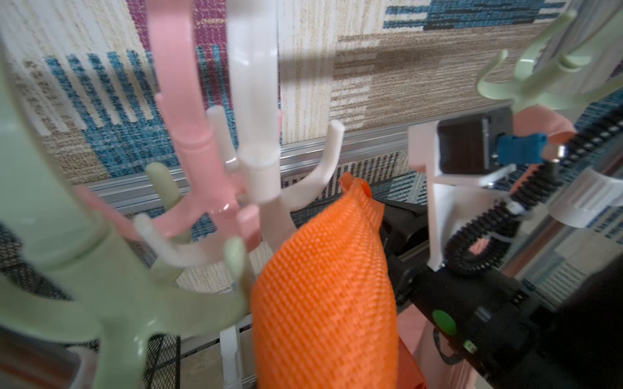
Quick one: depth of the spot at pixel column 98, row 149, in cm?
22.6 cm.

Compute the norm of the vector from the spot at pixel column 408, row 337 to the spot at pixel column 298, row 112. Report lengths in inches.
roughly 10.3 in

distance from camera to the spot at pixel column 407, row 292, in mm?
The spot at pixel column 407, row 292 sits about 154 mm away.

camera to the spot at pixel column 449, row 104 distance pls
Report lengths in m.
Roughly 0.406 m from the viewpoint.

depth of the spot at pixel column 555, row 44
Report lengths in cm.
Around 41.7 cm.

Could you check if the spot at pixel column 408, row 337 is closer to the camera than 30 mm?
No

